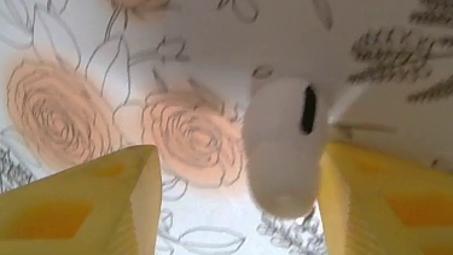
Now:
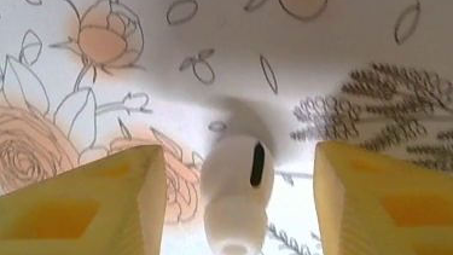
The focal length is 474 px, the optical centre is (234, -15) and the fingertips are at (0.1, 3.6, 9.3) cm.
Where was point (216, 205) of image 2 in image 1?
[263, 162]
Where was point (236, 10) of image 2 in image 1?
out of view
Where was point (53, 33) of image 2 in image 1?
out of view
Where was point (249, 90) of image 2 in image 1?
[298, 26]
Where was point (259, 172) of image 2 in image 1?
[310, 122]
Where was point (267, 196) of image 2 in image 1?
[320, 147]
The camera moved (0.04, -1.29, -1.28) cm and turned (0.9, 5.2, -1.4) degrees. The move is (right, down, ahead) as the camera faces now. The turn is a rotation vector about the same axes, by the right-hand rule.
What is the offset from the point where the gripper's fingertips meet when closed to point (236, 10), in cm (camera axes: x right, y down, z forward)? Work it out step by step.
In image 1: out of view, so can't triangulate
Depth ~ 9.3 cm
Right of the camera = (x - centre x) * depth / focal length = (236 - 234) * 9.3 / 474 = 0.0 cm
Down from the camera = (y - centre y) * depth / focal length = (10 - (-15)) * 9.3 / 474 = 0.5 cm
From the fingertips = (right, down, depth) - fingertips = (0.0, 0.5, 9.3) - (0.1, 3.6, 9.3) = (-0.1, -3.1, 0.0) cm
Would the fingertips close on that exact spot? no
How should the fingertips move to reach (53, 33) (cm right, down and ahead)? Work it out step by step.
In image 1: out of view, so can't triangulate
Depth ~ 11.3 cm
Right of the camera = (x - centre x) * depth / focal length = (53 - 234) * 11.3 / 474 = -4.3 cm
Down from the camera = (y - centre y) * depth / focal length = (33 - (-15)) * 11.3 / 474 = 1.1 cm
From the fingertips = (right, down, depth) - fingertips = (-4.3, 1.1, 11.3) - (0.1, 3.6, 9.3) = (-4.4, -2.5, 2.0) cm
Would the fingertips close on that exact spot? no
